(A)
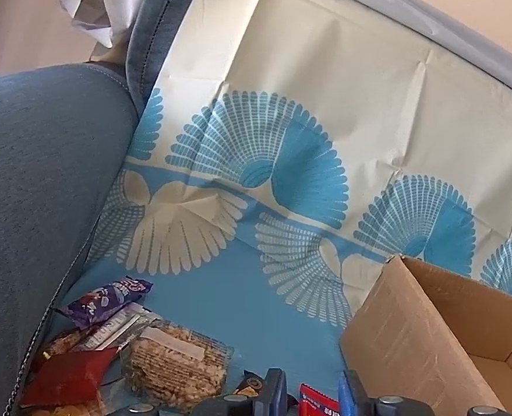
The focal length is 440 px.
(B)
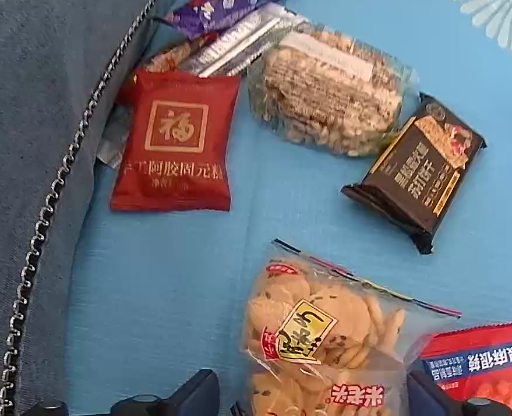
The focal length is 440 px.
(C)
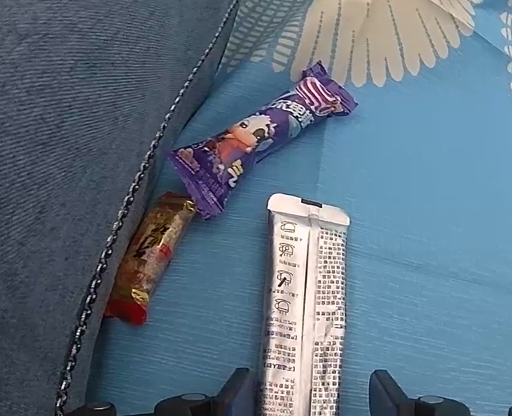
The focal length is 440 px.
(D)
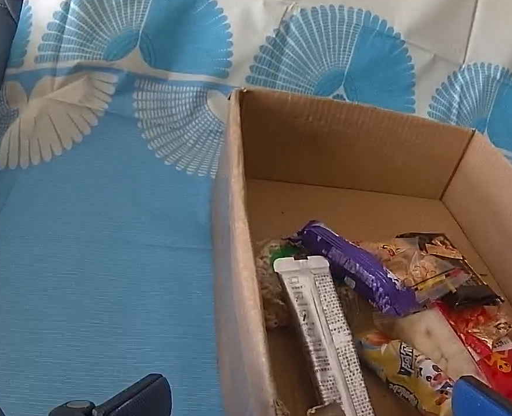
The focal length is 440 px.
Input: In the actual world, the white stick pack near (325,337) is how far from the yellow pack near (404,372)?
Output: 5.8 cm
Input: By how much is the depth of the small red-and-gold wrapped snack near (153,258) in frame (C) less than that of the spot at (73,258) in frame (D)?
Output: 18.5 cm
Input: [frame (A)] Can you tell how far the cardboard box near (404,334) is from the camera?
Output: 37.2 cm
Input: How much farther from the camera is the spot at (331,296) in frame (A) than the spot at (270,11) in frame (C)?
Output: 29.7 cm
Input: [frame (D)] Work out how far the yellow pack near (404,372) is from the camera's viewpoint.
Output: 25.4 cm
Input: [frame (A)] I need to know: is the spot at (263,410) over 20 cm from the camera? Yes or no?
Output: No
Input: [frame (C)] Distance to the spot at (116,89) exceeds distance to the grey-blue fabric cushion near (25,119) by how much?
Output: 4.0 cm
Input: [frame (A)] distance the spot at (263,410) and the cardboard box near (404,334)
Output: 31.3 cm
